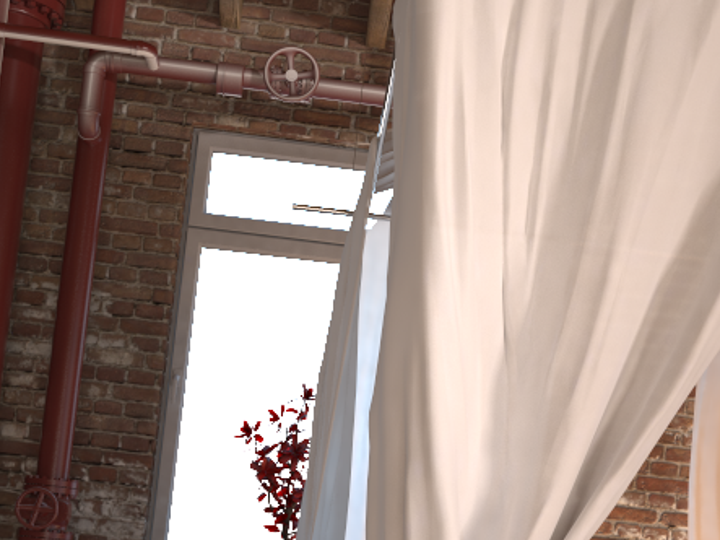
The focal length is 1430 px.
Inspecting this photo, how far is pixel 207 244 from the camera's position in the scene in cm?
595

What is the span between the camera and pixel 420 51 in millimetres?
2352

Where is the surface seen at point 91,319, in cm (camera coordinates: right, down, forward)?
(-107, 20, 580)

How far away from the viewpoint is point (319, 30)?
6.07 metres

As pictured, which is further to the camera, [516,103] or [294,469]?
[294,469]

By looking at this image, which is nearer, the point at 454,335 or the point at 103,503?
the point at 454,335

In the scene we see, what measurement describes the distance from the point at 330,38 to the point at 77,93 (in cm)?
104

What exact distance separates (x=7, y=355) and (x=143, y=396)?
0.56 metres

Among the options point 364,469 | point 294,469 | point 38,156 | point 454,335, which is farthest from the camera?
point 38,156

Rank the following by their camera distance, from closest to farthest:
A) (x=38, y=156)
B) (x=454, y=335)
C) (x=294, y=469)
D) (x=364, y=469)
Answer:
(x=454, y=335) < (x=364, y=469) < (x=294, y=469) < (x=38, y=156)

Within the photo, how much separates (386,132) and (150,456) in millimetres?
2388

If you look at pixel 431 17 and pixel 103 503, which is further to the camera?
pixel 103 503

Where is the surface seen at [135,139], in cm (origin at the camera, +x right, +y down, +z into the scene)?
(-90, -51, 595)

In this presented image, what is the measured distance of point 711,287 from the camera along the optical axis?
2309mm

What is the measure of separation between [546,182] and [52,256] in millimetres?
3782

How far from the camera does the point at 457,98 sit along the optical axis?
7.67 feet

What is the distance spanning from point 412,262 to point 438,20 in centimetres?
38

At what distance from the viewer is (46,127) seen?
594 cm

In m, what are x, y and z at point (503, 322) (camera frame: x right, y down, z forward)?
(0.23, 0.09, 2.35)

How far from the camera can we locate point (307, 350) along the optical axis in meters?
5.90

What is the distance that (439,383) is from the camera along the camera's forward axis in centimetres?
222

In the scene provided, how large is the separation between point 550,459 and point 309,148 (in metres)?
3.92

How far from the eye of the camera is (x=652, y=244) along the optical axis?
2.32m
